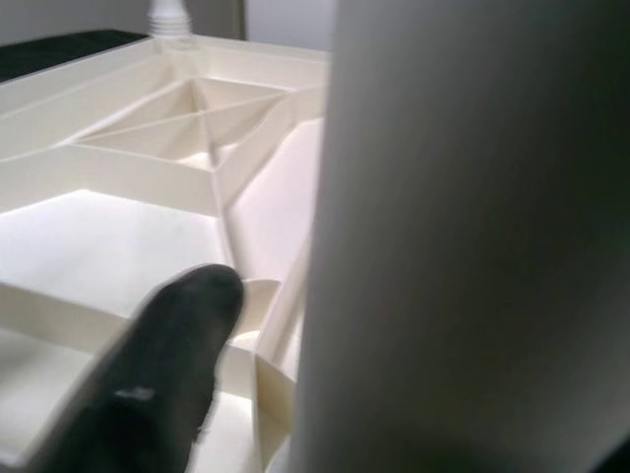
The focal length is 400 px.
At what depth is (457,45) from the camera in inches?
1.91

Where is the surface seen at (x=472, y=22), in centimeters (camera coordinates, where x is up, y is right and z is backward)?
(2.5, 1.9, -4.8)

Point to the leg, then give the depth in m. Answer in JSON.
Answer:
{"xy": [464, 237], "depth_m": 0.056}

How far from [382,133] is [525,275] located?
0.03 meters

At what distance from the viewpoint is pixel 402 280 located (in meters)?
0.06

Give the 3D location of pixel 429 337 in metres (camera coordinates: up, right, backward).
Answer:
(-0.017, 0.018, -0.063)

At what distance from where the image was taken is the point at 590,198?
0.05m

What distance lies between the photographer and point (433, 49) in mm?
51

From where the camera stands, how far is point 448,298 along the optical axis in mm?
60

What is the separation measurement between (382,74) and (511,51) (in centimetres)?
1.8

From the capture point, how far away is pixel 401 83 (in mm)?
55

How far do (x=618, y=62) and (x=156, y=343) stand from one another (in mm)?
74

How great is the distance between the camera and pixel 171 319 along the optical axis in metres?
0.07

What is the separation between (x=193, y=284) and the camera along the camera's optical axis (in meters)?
0.08
